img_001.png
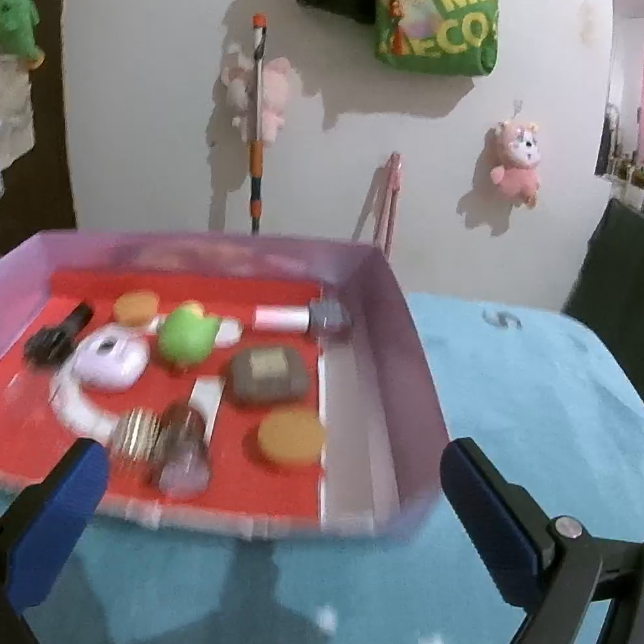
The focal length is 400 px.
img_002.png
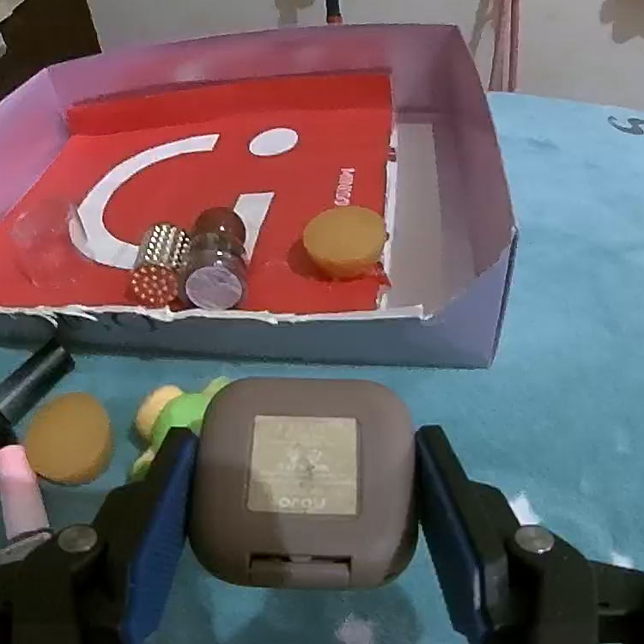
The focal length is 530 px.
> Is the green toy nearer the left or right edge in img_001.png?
left
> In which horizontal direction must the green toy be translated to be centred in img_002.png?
right
